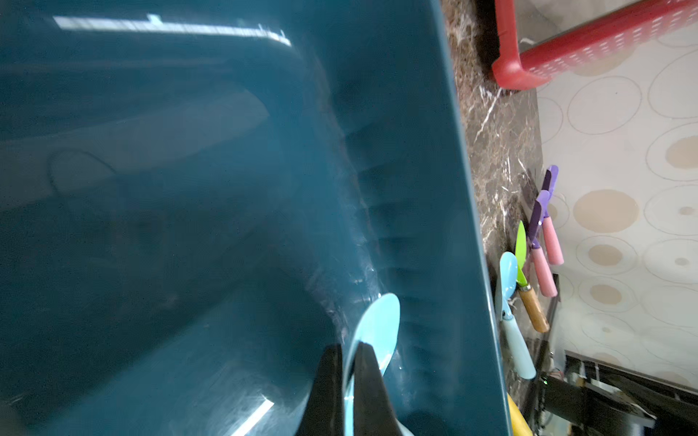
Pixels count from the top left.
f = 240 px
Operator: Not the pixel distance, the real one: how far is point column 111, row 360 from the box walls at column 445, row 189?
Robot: 15.3 cm
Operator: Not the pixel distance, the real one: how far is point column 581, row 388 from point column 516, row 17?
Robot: 60.5 cm
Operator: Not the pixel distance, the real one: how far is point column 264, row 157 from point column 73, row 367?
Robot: 9.5 cm
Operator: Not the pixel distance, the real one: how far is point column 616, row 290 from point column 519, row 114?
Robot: 55.0 cm
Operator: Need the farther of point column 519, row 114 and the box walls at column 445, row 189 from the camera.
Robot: point column 519, row 114
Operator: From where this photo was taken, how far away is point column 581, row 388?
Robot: 46.3 cm
